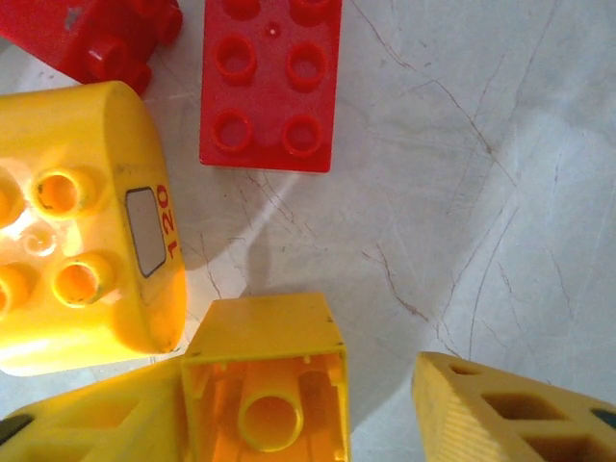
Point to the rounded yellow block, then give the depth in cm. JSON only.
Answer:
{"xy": [82, 261], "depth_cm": 6.7}

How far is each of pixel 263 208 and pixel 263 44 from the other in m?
0.044

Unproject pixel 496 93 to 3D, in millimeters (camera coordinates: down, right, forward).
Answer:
(-41, 57, 111)

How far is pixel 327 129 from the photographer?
0.089 metres

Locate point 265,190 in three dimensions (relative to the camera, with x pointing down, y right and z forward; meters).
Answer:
(-0.012, -0.011, 0.110)

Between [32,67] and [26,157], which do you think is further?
[32,67]

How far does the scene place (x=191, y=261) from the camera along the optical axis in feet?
0.362

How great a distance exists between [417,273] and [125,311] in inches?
3.23

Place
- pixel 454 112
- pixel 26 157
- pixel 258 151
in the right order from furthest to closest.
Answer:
pixel 454 112
pixel 258 151
pixel 26 157

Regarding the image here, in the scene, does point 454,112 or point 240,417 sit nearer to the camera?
point 240,417

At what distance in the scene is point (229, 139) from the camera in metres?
0.088

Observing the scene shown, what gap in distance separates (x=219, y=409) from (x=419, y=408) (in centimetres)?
4.8

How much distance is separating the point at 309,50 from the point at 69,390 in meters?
0.117

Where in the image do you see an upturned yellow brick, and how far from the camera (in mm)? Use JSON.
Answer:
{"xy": [265, 395], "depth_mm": 74}

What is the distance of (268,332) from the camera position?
0.277ft

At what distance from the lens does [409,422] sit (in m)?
0.122

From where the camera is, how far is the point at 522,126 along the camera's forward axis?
4.45 inches

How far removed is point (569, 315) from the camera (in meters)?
0.122

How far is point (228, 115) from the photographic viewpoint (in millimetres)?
85
